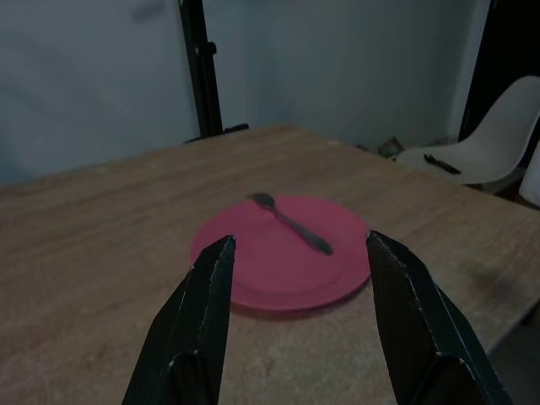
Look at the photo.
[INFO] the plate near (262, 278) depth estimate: 14 inches
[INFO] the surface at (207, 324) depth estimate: 3 inches
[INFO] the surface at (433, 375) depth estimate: 3 inches
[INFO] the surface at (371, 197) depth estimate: 19 inches
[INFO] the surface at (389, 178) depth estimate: 22 inches
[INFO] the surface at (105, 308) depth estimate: 13 inches
